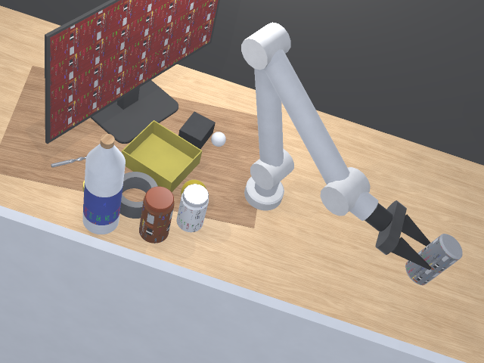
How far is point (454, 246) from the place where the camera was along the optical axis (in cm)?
186.7

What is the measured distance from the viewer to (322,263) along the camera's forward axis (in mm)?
2119

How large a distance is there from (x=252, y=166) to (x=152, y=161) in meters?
0.284

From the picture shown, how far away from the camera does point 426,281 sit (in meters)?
1.910

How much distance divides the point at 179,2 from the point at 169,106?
0.316m

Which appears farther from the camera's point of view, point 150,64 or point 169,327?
point 150,64

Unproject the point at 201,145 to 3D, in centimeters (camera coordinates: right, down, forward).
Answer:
(-10.8, -9.6, 225.7)

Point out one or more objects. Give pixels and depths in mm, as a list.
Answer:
- jar (193, 208): 2020 mm
- monitor (120, 63): 2106 mm

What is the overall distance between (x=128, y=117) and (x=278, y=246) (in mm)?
542

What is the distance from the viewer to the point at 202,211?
2.036 m

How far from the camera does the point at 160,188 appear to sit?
198.8 cm

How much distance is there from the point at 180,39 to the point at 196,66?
38.9 cm

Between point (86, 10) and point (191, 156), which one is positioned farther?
point (86, 10)

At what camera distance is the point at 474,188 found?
92.96 inches

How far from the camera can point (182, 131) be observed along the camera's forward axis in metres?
2.237

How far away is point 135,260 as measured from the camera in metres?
1.480

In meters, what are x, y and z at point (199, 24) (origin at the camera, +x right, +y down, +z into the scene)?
(-0.115, -0.422, 2.283)

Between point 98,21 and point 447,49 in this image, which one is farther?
point 447,49
